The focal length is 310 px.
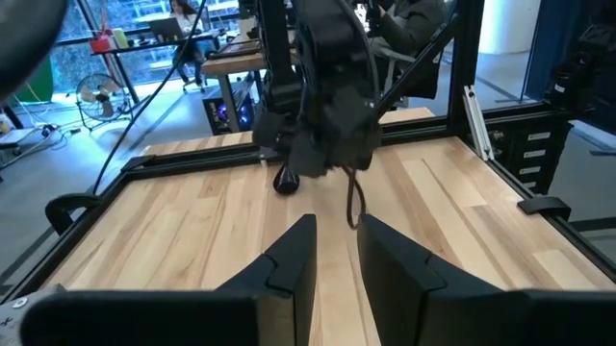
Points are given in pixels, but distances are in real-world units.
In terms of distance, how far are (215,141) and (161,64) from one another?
380.1 cm

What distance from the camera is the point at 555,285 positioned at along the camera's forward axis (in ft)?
1.112

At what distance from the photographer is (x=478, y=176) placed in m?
0.530

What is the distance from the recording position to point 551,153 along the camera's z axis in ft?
2.245

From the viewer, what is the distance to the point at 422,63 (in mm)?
576

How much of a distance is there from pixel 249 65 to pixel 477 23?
1351mm

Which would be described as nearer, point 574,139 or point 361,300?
point 361,300

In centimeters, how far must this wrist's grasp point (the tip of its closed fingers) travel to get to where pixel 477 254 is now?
35.5

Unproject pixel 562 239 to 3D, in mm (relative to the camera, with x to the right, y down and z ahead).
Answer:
(321, 81, 391)

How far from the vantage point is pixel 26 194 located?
2.602 metres

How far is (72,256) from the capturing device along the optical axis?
49.4cm

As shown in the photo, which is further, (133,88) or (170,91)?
(170,91)

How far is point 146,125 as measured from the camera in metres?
3.519

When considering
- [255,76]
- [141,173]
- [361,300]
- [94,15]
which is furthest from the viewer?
[94,15]

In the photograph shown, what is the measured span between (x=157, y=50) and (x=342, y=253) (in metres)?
4.290

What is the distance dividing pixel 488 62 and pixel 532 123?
3.701 metres

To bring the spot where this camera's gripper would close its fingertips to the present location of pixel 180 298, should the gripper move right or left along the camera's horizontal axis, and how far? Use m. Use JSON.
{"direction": "left", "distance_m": 0.025}

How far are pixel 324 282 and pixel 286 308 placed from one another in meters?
0.357

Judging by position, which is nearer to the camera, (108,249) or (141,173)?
(108,249)

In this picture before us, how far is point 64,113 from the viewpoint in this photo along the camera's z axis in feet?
13.083

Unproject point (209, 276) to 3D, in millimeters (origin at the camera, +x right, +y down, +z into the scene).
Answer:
(-136, 136, 420)

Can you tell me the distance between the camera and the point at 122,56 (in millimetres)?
3843

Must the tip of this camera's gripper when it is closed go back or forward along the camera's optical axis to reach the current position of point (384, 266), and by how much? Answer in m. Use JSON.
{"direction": "back", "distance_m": 0.031}

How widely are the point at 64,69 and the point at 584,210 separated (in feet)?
17.515

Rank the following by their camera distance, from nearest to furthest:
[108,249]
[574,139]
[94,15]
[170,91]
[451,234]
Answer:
[451,234] → [108,249] → [574,139] → [94,15] → [170,91]

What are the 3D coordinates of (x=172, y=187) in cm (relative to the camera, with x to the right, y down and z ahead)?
(-28.2, 2.4, 63.8)

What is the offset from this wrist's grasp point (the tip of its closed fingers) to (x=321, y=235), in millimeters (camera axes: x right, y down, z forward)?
(7, 69, 350)
